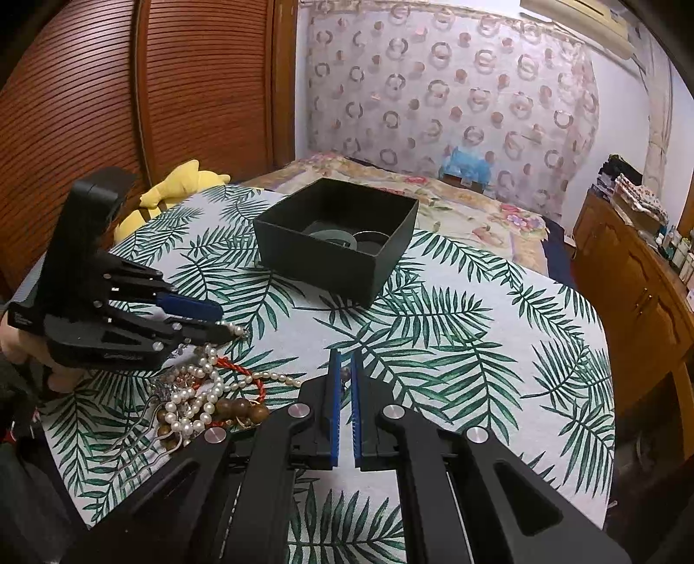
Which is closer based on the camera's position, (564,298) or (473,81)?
(564,298)

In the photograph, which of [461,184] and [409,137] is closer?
[461,184]

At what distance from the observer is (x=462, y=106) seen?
1.443 metres

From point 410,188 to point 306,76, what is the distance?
1.568 metres

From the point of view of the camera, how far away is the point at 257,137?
3.771ft

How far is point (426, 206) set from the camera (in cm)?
107.2

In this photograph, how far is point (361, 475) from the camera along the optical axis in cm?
13.7

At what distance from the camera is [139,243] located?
0.317 meters

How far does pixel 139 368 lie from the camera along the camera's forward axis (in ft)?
0.384

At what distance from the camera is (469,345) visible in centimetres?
20.9

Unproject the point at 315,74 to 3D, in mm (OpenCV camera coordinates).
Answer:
(-255, -1826, 1683)

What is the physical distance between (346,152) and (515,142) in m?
1.388

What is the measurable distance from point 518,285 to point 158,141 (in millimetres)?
1134

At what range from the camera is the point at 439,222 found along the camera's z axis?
3.196ft

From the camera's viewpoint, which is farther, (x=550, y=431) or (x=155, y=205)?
(x=155, y=205)

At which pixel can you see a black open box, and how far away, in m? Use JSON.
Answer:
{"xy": [321, 265], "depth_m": 0.232}

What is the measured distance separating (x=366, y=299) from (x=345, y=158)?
4.650 ft

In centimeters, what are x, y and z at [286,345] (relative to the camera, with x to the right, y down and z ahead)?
(-4.7, 4.3, 20.7)

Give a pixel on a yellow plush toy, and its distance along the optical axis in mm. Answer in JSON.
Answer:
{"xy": [174, 191], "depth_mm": 606}
